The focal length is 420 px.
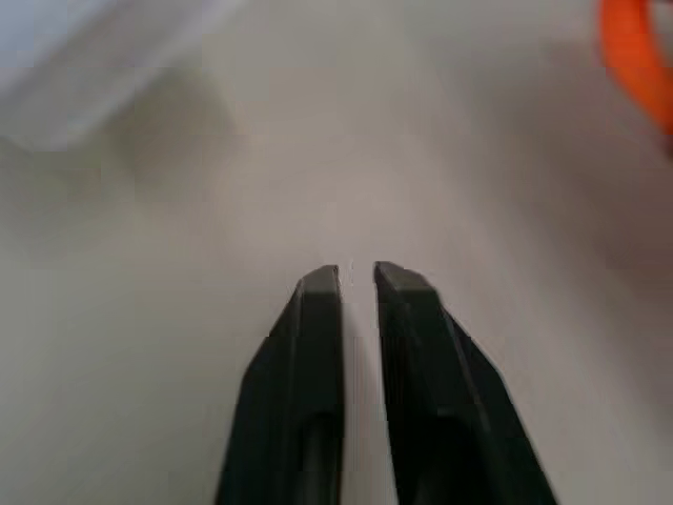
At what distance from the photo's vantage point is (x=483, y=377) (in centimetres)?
6.3

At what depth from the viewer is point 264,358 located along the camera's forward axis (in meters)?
0.07

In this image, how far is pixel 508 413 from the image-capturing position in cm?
6.0

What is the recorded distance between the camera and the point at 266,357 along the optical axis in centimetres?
6.7

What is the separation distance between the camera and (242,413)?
0.198ft

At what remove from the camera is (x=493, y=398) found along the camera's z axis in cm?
6.1
